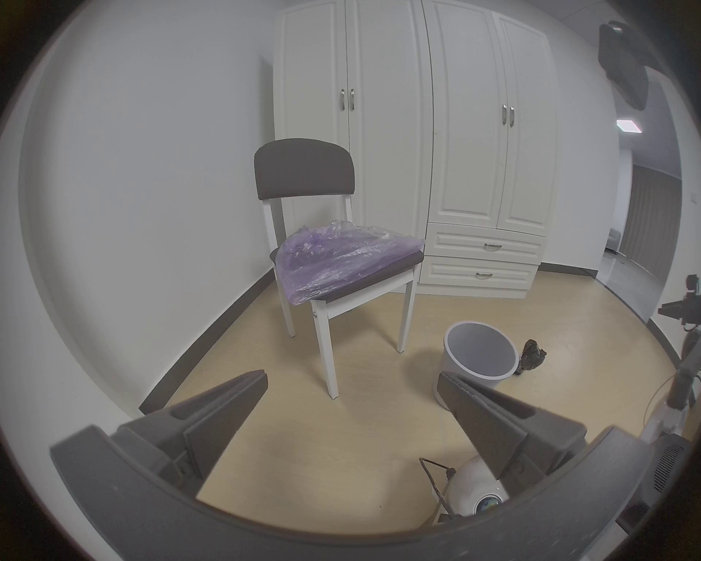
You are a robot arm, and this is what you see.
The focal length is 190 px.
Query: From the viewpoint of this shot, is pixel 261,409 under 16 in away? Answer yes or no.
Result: no
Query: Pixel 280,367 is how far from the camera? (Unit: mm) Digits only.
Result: 694
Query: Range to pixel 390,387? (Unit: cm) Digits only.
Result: 60.9
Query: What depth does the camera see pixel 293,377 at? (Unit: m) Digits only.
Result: 0.655
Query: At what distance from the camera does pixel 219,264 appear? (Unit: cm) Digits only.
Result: 82.5
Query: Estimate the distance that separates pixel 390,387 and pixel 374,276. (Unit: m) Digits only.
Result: 0.435
